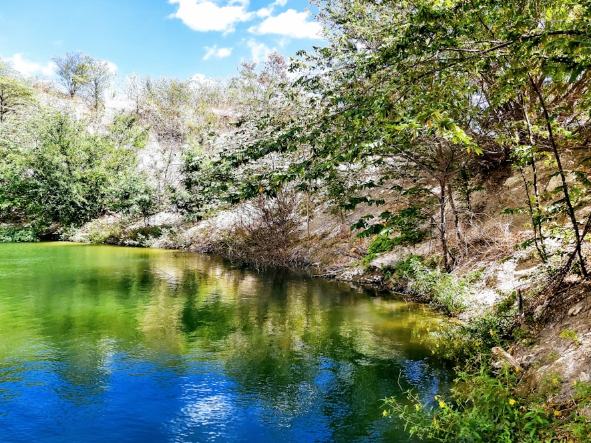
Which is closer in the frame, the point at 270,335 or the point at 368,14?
the point at 270,335

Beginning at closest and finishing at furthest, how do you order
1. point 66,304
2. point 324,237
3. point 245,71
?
point 66,304 < point 324,237 < point 245,71

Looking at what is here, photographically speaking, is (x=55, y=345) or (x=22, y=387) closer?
(x=22, y=387)

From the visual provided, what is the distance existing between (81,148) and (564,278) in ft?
114

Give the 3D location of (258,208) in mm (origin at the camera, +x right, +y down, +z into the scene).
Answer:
(-1872, -648, 21191)

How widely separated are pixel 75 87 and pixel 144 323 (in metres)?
56.9

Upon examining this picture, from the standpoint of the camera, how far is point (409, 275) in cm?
1212

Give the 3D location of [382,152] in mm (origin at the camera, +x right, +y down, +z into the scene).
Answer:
(1836, -1443, 8752)

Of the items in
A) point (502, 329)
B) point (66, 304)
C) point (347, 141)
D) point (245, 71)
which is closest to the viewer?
point (347, 141)

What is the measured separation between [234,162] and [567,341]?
5.16 meters

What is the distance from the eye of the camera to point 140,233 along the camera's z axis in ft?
102

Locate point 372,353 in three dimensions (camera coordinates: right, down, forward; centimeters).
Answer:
(147, 254, 792)

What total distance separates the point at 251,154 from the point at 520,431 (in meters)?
4.47

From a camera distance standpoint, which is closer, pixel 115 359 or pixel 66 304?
pixel 115 359

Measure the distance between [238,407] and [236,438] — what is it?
773 millimetres

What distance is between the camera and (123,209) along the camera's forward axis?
106 ft

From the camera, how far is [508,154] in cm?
1321

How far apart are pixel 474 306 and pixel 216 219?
67.2 feet

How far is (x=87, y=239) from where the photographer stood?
32.0 metres

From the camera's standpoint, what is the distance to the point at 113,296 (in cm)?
1312

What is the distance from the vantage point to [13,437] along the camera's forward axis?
502cm

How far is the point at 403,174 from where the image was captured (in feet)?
45.1

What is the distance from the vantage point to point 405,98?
19.9ft
